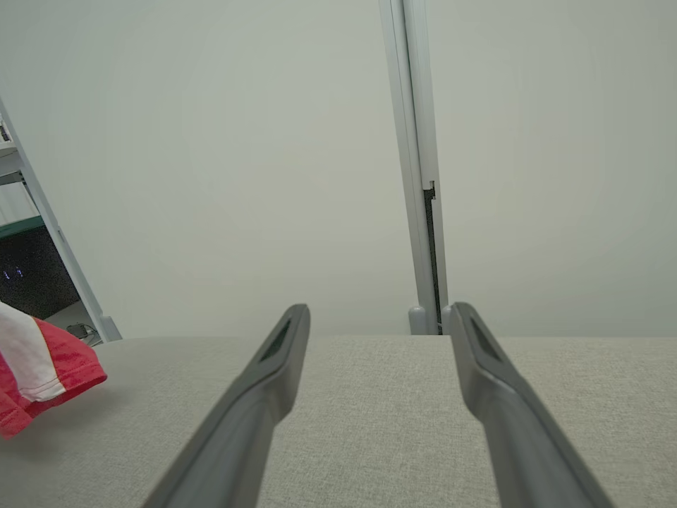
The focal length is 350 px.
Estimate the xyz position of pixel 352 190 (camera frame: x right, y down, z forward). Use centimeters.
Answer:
(2.7, -12.4, 69.0)

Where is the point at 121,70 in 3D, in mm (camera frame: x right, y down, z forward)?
(-437, -371, 763)

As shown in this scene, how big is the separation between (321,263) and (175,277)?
0.410m

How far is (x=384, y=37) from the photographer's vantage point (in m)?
0.593

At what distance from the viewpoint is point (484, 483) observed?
209 millimetres

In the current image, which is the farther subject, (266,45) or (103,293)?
(103,293)

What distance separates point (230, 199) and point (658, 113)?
779mm

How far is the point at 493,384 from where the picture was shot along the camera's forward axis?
7.3 cm

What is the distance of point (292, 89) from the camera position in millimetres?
671

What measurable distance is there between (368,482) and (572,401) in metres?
0.180

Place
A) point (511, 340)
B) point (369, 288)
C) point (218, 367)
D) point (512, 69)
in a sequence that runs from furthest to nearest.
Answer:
point (369, 288), point (512, 69), point (218, 367), point (511, 340)

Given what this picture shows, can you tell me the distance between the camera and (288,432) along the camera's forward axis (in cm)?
28.8

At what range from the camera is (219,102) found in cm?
72.7

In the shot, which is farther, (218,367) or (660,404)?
(218,367)

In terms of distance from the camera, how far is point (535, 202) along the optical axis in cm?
57.4

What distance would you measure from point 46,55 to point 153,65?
0.240 meters

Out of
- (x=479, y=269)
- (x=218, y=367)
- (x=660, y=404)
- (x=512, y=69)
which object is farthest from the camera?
(x=479, y=269)

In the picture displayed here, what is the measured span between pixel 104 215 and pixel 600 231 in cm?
109.1

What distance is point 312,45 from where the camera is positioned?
0.637 meters

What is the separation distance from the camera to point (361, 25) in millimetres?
600

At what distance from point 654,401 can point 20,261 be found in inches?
83.95

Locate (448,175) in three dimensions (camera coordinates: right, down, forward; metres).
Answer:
(0.197, -0.141, 0.618)

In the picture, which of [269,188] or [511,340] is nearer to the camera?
[511,340]
